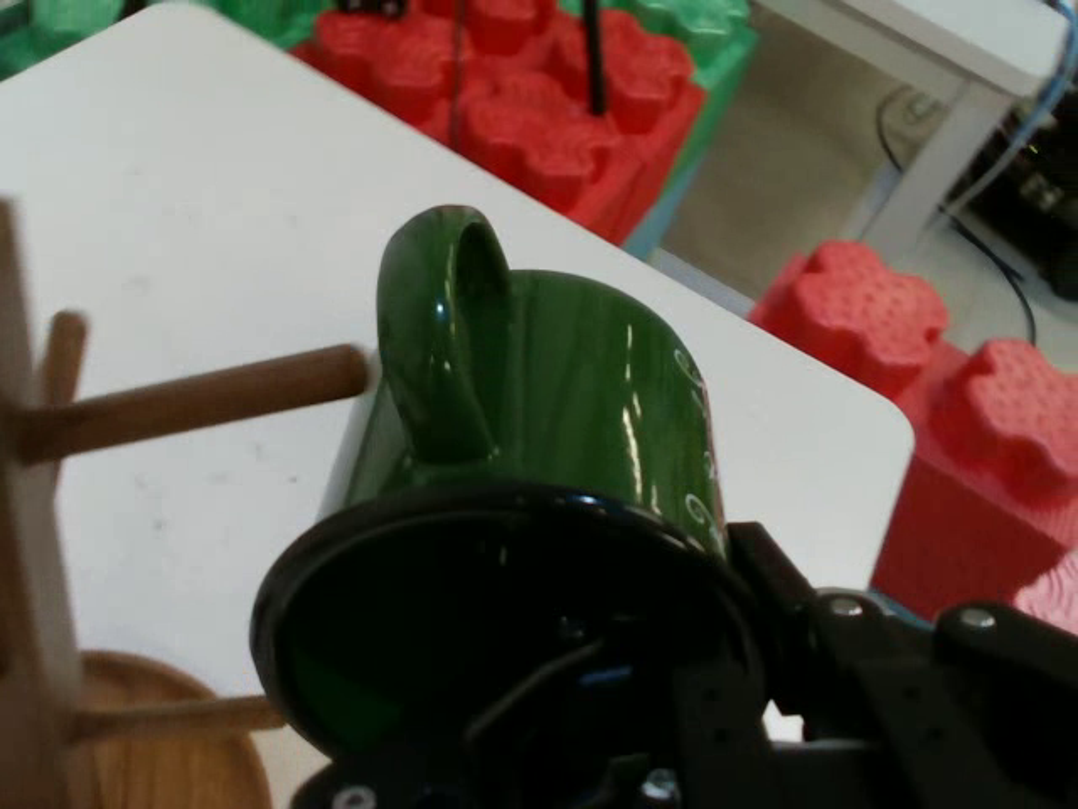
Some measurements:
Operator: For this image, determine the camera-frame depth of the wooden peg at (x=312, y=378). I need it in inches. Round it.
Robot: roughly 7 in
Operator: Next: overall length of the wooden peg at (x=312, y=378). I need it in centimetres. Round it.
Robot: roughly 6 cm
